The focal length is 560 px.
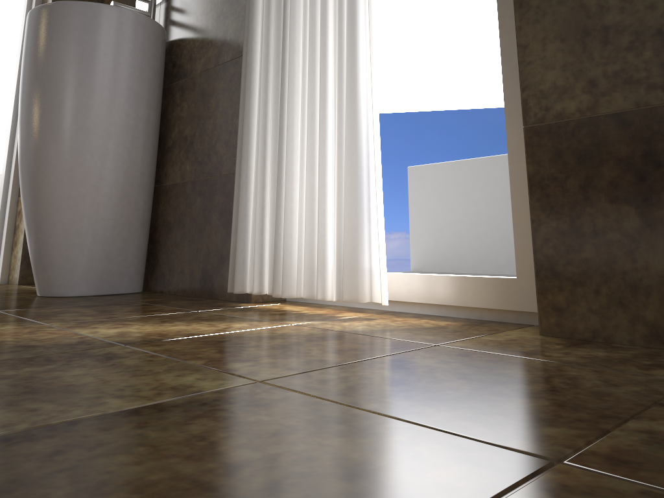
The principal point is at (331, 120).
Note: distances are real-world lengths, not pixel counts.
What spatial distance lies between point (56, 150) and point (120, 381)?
1.23 meters

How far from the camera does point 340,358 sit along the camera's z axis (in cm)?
74

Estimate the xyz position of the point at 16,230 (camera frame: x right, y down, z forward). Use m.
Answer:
(-1.32, 0.46, 2.35)

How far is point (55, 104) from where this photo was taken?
170cm

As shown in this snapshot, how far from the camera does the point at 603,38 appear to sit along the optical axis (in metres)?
0.94

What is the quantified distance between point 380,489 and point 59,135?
62.9 inches

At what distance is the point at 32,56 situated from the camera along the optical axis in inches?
69.1

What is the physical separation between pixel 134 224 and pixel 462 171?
277cm

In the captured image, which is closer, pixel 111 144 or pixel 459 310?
pixel 459 310

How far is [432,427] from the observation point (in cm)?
46

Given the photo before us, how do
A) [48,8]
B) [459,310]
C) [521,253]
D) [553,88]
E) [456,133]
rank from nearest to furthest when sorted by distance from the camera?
1. [553,88]
2. [521,253]
3. [459,310]
4. [48,8]
5. [456,133]

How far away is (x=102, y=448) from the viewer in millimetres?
408

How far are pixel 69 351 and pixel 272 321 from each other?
16.5 inches

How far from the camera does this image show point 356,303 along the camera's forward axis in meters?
1.39

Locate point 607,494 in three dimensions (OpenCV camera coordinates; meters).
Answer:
(0.16, 0.22, 0.33)

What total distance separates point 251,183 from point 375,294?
0.48 m

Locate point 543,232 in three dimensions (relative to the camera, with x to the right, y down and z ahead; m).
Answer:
(0.36, 0.19, 0.96)

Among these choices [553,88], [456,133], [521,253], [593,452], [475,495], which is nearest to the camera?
[475,495]

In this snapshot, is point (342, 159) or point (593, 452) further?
point (342, 159)

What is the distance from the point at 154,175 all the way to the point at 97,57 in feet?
1.41

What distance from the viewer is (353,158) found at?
122 cm

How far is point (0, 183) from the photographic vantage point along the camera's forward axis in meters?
2.48

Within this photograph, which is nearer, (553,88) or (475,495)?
(475,495)
